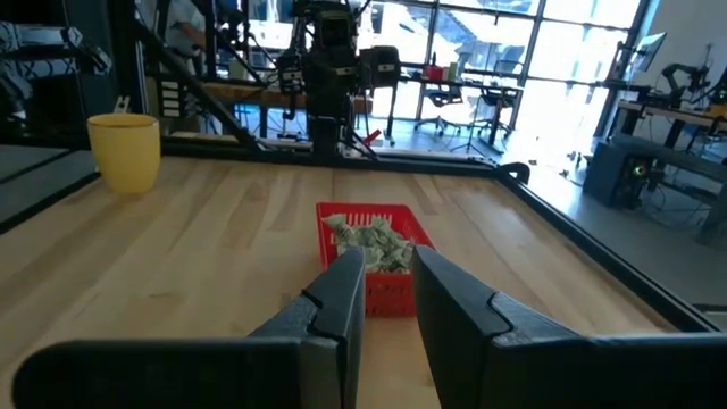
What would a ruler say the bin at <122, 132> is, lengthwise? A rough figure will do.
5in

